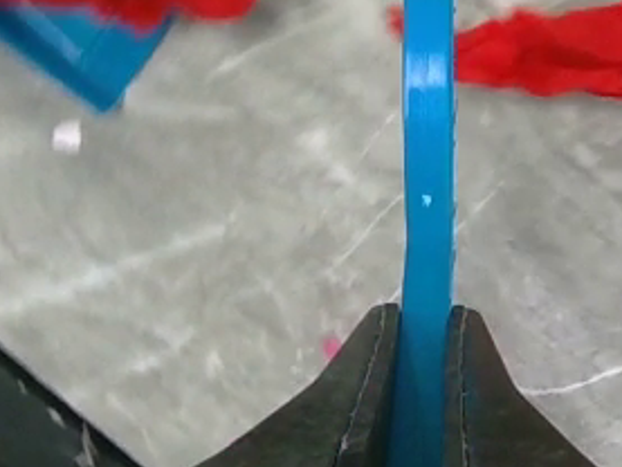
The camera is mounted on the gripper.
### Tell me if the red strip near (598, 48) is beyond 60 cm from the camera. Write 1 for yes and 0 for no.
0

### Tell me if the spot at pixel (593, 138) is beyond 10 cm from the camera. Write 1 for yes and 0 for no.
1

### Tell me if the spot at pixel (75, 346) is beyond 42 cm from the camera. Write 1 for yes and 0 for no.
0

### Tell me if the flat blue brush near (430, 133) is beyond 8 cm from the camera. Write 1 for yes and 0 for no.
1

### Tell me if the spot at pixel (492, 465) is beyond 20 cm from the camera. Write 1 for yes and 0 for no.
0

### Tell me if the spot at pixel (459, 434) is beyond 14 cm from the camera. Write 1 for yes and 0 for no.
0

